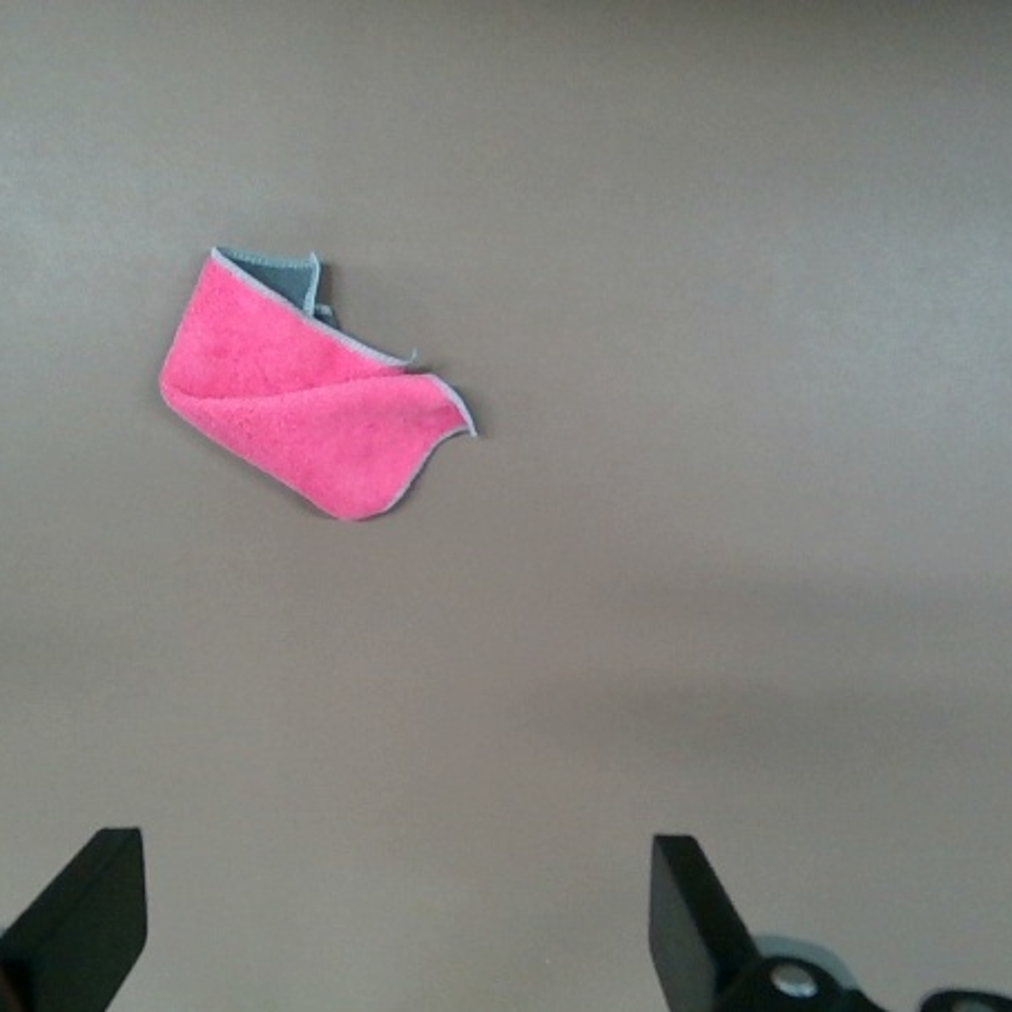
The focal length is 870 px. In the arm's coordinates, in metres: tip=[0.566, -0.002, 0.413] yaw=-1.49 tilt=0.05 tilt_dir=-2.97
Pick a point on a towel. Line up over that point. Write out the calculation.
Towel: pixel (319, 411)
Where the gripper would land: (437, 524)
Error right in the picture ~ -0.068 m
Error up in the picture ~ 0.077 m
Picture right, in the arm's axes = (cos(yaw), sin(yaw)) = (cos(-1.49), sin(-1.49)) = (0.081, -0.997)
Picture up, in the arm's axes = (-sin(yaw), cos(yaw)) = (0.997, 0.081)
Move = error right * picture right + error up * picture up = -0.068 * (0.081, -0.997) + 0.077 * (0.997, 0.081) = (0.071, 0.074) m
New position = tip + move = (0.566, -0.002) + (0.071, 0.074) = (0.637, 0.072) m
Length of the move = sqrt(0.071**2 + 0.074**2) = 0.103 m
Lined up before the move (within 0.02 m)? 0.103 >= 0.02, so no
